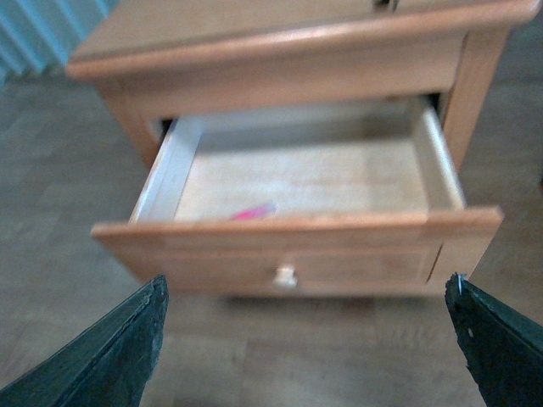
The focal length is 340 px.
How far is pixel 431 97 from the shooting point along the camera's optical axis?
41.4cm

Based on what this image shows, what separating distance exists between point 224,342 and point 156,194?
1.192 ft

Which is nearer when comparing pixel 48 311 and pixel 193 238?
pixel 193 238

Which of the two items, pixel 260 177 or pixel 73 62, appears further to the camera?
pixel 260 177

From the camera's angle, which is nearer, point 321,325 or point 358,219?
point 358,219

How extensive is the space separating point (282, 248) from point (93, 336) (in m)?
0.25

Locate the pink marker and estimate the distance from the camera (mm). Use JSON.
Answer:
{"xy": [252, 212], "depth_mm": 452}

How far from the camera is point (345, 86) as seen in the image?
0.37m

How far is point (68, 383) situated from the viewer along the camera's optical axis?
0.06 metres

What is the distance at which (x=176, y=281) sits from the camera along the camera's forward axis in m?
0.40

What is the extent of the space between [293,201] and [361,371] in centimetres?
34.0

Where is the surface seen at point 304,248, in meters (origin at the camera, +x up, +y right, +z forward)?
(-0.038, 0.030, 0.317)

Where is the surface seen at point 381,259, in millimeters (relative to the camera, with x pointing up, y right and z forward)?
(-49, 104, 321)

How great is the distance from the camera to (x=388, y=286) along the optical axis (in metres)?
0.37

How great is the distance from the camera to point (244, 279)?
383 mm

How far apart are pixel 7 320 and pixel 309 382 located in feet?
2.35

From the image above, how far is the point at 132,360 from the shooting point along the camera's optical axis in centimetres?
8.0

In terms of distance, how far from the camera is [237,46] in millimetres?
341
